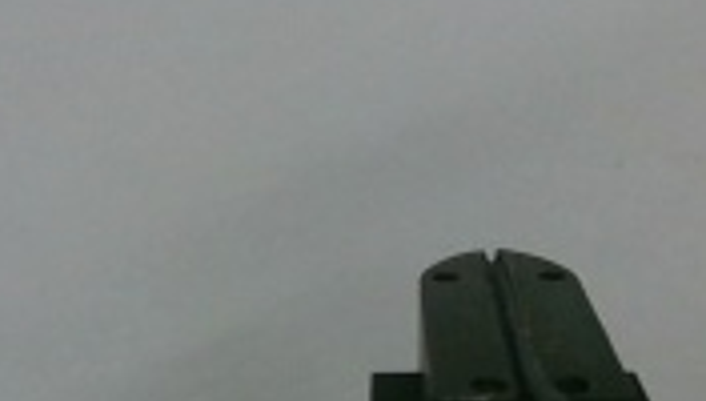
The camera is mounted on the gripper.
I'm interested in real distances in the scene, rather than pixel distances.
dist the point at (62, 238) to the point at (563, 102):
4.6 in
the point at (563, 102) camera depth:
7.9 in
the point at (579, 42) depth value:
8.2 in
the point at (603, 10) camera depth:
8.3 in
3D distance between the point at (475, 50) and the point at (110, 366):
4.3 in
